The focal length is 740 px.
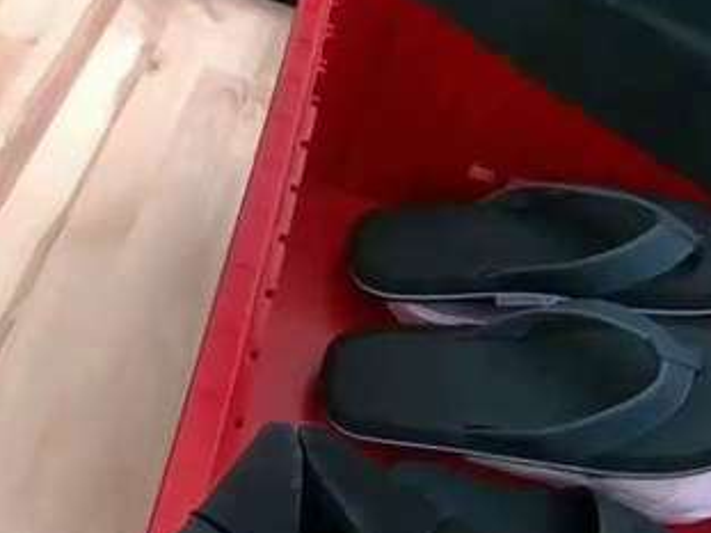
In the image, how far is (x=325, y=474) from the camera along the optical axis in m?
0.084

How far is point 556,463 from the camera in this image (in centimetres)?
46.1

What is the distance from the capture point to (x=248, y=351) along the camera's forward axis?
293mm

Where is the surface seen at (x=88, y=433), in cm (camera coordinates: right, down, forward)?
(-17.0, 10.6, 44.2)

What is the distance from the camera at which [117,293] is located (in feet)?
1.664

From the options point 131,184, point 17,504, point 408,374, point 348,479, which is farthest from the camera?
point 131,184

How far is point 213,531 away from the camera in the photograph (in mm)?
67

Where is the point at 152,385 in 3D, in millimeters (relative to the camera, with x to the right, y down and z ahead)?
(-137, 80, 477)

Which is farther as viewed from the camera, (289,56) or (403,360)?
(403,360)

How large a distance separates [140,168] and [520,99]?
0.938 feet

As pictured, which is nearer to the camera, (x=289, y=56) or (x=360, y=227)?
(x=289, y=56)

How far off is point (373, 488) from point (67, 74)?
0.612 meters

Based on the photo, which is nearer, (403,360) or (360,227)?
(403,360)

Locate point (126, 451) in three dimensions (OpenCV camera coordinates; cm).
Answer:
(-14.5, 11.7, 44.5)

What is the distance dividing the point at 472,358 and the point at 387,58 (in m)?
0.212

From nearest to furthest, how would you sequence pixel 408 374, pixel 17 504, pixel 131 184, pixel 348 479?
pixel 348 479, pixel 17 504, pixel 408 374, pixel 131 184

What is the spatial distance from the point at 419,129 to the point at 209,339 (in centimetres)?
32.9

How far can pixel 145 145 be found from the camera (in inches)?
23.43

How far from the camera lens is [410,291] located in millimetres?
535

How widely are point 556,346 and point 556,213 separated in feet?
0.352

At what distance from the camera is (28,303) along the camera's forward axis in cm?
47.7

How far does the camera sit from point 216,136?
62.9 cm

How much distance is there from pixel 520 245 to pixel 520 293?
3.9 cm
